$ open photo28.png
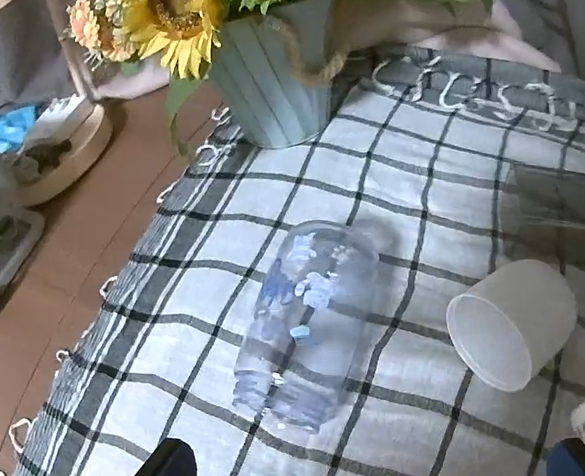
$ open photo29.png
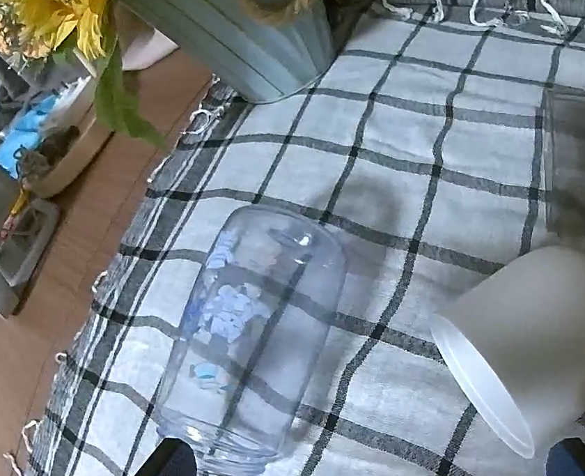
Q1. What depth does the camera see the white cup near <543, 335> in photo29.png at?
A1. Approx. 11.7 cm.

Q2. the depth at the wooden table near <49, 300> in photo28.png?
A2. Approx. 38.7 cm.

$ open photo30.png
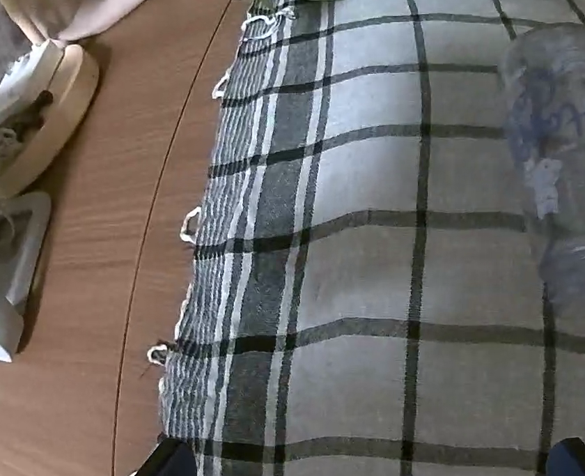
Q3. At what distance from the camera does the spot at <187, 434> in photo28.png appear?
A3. Approx. 26.7 cm.

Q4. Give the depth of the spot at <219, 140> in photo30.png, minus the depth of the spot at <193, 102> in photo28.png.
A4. -28.5 cm.

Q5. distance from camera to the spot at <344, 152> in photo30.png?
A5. Approx. 22.9 cm.

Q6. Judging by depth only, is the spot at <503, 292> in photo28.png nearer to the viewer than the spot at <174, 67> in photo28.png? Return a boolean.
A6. True

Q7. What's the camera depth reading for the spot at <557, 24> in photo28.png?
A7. Approx. 36.6 cm.

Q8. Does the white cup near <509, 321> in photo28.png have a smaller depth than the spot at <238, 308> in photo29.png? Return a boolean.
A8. False

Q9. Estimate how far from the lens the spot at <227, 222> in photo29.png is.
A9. Approx. 20.4 cm.

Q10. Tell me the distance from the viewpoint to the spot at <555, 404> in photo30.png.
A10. Approx. 14.3 cm.

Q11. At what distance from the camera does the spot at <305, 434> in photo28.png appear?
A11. Approx. 25.0 cm.

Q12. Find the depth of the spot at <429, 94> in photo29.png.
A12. Approx. 27.9 cm.

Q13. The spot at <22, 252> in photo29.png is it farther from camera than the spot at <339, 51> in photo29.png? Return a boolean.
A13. True

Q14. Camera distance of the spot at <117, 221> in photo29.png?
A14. Approx. 38.9 cm.

